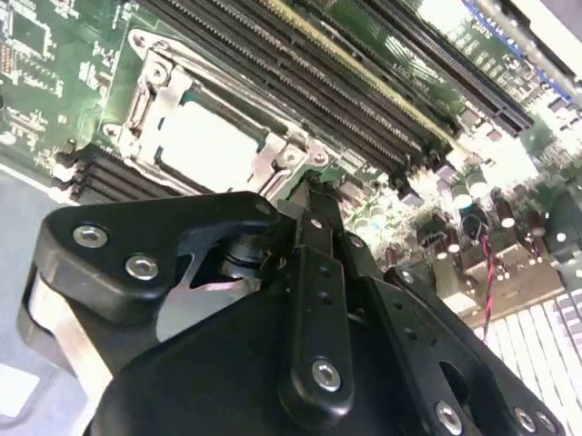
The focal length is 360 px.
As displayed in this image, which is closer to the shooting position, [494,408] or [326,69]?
[494,408]

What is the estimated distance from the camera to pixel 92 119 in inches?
7.27

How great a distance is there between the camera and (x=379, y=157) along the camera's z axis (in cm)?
16.7

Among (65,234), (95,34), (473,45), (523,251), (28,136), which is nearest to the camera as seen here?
(65,234)

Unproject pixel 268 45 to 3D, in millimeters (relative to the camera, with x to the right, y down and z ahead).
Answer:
(-8, -67, 142)

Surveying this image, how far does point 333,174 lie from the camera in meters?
0.182

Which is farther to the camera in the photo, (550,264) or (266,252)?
(550,264)

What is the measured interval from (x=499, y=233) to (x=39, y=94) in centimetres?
24.4

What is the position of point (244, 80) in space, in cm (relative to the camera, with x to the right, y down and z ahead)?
(-1.9, -5.8, 15.4)

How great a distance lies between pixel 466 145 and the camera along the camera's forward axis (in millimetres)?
142

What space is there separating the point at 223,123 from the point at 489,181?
0.127m

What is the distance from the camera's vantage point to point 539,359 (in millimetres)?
155

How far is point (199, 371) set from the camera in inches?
2.35

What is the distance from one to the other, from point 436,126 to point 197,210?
109 millimetres

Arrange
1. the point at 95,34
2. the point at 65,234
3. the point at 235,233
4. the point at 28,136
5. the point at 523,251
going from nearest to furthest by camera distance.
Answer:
the point at 65,234, the point at 235,233, the point at 95,34, the point at 523,251, the point at 28,136

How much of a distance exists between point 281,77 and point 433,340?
0.374ft

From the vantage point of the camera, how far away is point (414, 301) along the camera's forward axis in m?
0.106

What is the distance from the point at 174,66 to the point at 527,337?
19.9cm

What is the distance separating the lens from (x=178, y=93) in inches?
6.25

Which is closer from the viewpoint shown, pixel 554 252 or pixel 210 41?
pixel 210 41

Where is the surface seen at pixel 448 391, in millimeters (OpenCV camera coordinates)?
(31, 34, 70)

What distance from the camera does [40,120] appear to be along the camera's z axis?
191 millimetres
